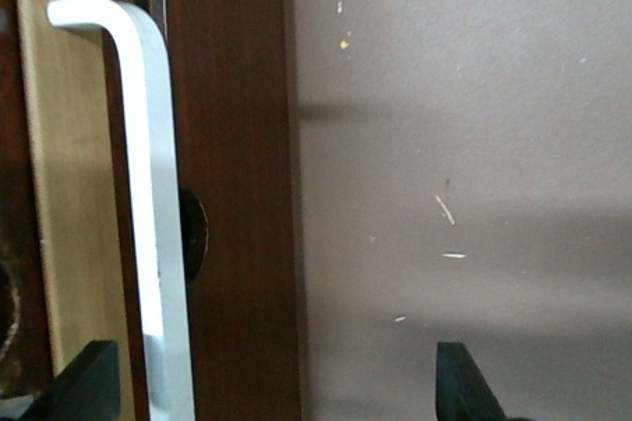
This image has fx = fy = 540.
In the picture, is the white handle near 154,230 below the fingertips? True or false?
False.
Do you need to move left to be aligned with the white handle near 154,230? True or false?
True
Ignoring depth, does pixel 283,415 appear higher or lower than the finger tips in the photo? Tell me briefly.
In the photo, pixel 283,415 appears lower than the finger tips.
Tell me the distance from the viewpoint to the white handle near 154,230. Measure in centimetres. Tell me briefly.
I'd say 14.7 cm.
